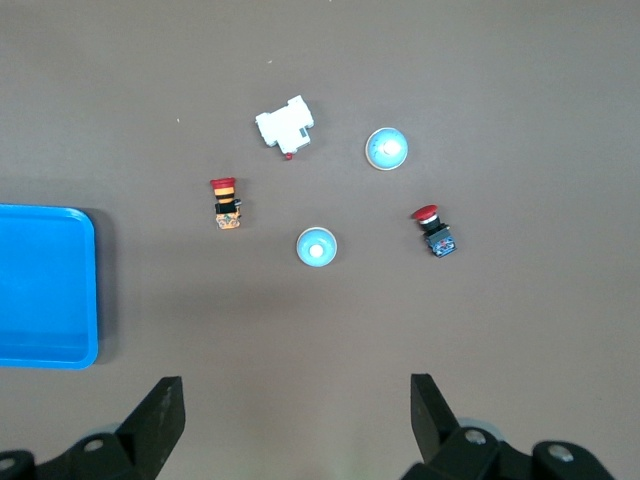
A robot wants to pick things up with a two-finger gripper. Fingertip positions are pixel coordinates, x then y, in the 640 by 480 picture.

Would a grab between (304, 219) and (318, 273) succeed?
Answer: Yes

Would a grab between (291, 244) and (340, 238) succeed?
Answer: Yes

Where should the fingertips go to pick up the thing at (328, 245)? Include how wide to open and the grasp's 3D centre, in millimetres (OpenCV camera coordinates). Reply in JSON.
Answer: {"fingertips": [[291, 243], [341, 248]], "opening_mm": 80, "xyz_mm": [-9, 6, 615]}

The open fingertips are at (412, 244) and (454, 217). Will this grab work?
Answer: Yes

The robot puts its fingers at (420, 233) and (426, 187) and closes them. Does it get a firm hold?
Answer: No

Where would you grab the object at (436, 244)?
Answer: [[416, 237], [450, 222]]

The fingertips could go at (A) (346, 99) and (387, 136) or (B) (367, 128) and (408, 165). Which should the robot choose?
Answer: B

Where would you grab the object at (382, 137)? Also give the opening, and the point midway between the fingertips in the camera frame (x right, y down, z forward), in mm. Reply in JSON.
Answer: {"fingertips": [[374, 125], [396, 173]], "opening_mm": 80, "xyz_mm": [96, -140, 590]}

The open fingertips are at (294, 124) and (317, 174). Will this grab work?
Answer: No

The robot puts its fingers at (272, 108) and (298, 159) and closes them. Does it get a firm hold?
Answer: Yes

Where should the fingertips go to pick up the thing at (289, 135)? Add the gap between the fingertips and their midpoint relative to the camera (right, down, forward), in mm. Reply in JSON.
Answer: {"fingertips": [[266, 147], [315, 114]], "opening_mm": 90, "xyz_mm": [-48, -168, 589]}

